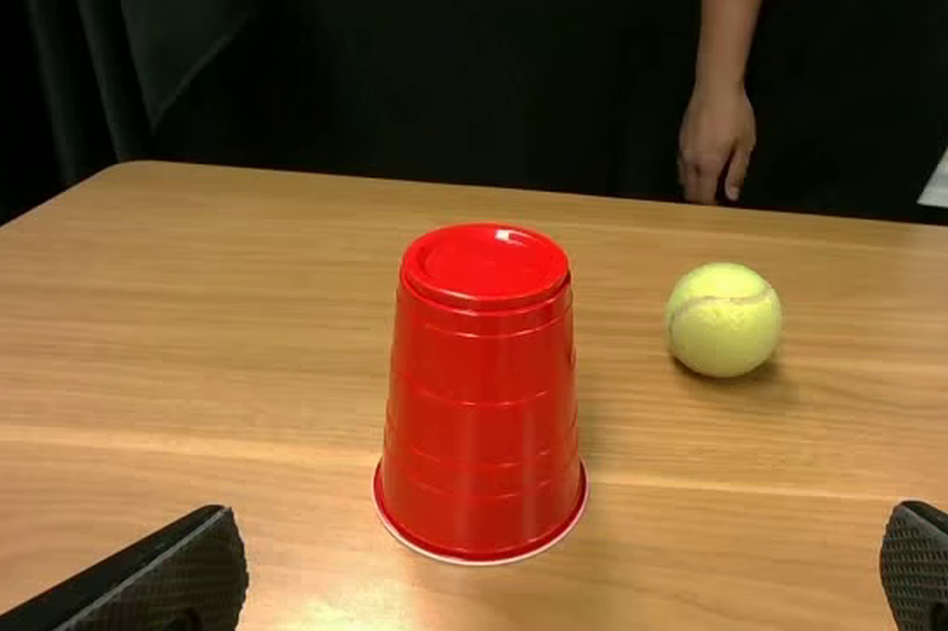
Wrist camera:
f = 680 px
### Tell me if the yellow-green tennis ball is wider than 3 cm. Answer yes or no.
yes

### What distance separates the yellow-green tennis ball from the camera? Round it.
about 35 cm

